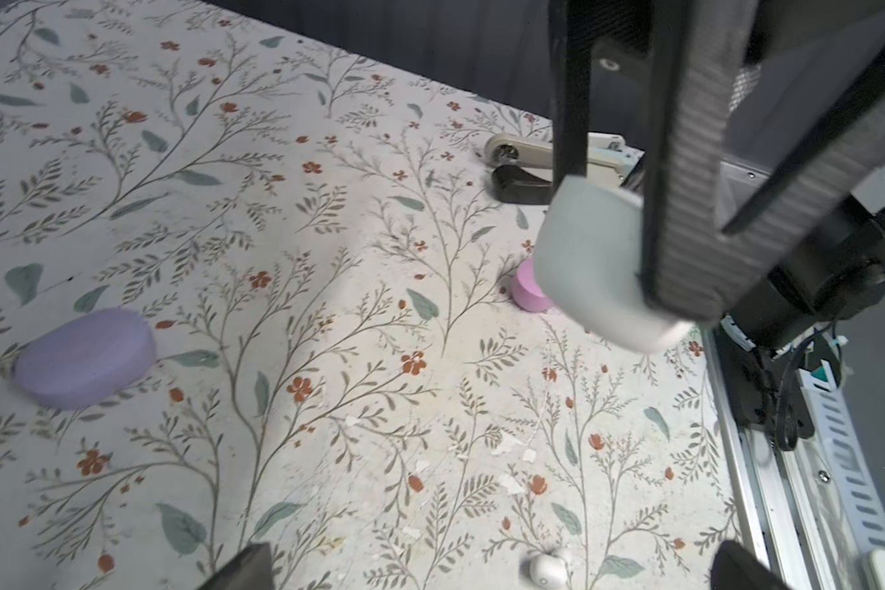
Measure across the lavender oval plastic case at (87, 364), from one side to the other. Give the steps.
Actual size: about 4.6 cm
Edges: (65, 323), (105, 398)
Size in pixels = sqrt((105 - 65)^2 + (398 - 323)^2) = 85 px
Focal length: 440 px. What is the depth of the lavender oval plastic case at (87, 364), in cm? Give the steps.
Distance = focal length * actual size / size in pixels = 440 * 4.6 / 85 = 23.8 cm
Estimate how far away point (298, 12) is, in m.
0.56
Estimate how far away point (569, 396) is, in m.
0.34
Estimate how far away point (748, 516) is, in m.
0.32
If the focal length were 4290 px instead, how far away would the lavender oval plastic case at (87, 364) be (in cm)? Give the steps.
Distance = focal length * actual size / size in pixels = 4290 * 4.6 / 85 = 232.2 cm
